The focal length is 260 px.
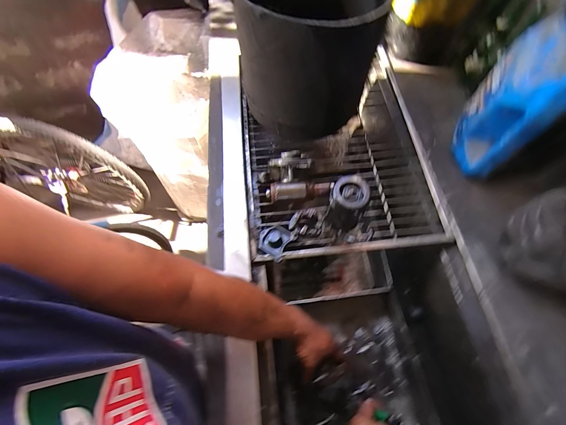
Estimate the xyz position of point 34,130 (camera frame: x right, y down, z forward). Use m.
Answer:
(-0.903, -0.296, 0.956)

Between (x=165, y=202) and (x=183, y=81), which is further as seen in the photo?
(x=165, y=202)

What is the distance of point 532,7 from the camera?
1.735ft

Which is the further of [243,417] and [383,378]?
[383,378]

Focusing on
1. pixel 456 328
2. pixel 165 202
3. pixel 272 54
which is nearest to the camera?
pixel 272 54

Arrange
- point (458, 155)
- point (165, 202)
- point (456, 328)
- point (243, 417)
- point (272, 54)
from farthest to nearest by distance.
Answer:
point (165, 202) → point (458, 155) → point (456, 328) → point (272, 54) → point (243, 417)

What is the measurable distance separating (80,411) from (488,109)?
0.742 meters

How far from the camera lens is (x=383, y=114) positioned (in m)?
0.694

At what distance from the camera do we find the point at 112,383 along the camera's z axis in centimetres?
24.8

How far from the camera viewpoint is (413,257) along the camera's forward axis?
27.20 inches

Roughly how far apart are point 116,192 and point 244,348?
120.1 centimetres

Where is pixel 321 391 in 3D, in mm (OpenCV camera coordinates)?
(74, 347, 509)

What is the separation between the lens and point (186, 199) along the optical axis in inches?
54.17

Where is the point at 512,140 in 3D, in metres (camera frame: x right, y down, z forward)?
(0.414, -0.131, 0.475)

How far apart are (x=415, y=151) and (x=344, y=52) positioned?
0.991ft

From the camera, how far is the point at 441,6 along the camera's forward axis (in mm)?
600

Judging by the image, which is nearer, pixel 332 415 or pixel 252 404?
pixel 252 404

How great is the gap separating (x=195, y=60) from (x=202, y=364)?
1.019 meters

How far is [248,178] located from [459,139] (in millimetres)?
492

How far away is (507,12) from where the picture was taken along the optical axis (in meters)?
0.568

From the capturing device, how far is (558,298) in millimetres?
472

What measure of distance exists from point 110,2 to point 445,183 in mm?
1375

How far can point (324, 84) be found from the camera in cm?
53.8
